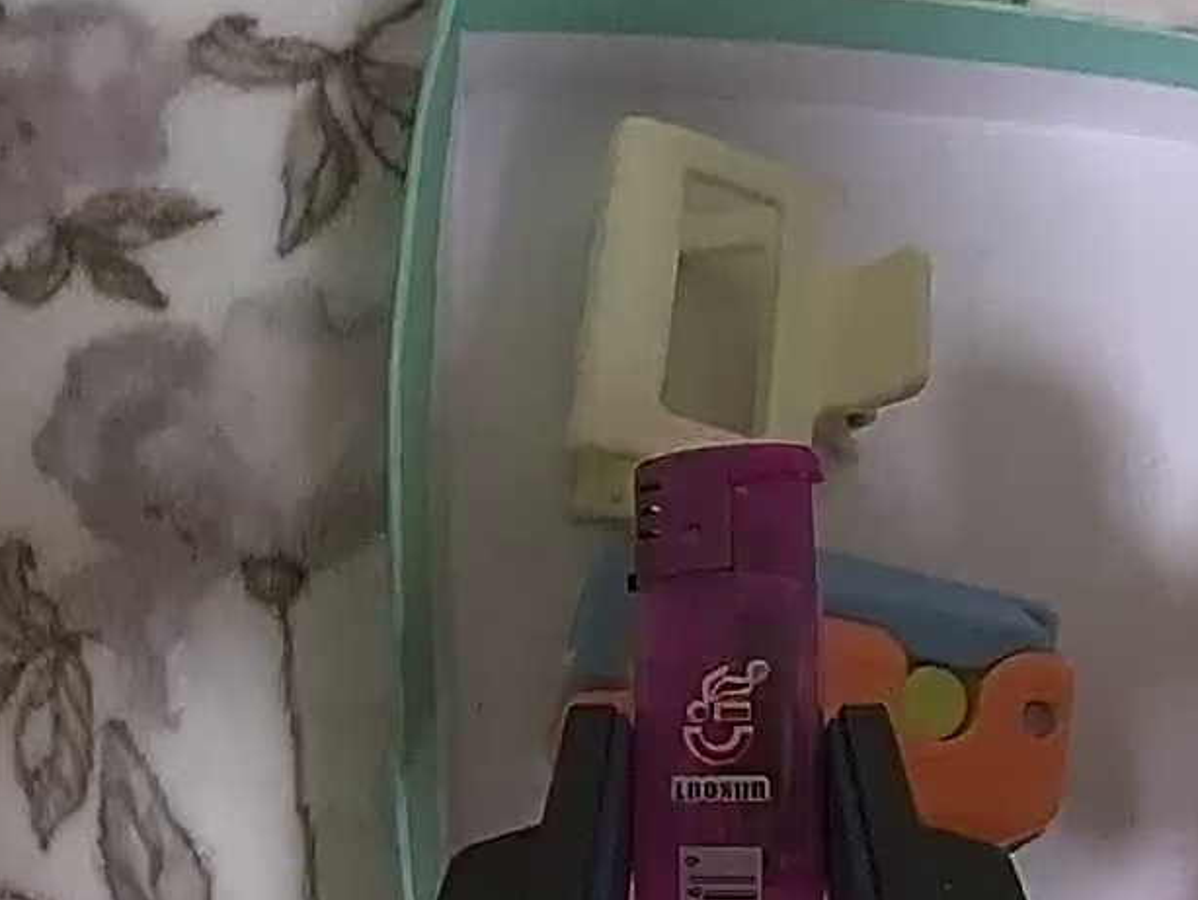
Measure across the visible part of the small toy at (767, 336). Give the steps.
Real span ≈ 4.8 cm
Edges: (582, 314), (928, 355)
Apparent span = √((928 - 582)² + (355 - 314)²) = 348 px
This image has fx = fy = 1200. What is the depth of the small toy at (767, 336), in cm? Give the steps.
Distance from the camera = focal length × real span / apparent span = 1200 × 4.8 / 348 = 16.6 cm
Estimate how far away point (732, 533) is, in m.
0.125
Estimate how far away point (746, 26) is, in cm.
19.2
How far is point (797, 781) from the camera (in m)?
0.115
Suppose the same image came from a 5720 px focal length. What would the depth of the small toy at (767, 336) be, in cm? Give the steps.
Distance from the camera = focal length × real span / apparent span = 5720 × 4.8 / 348 = 78.9 cm
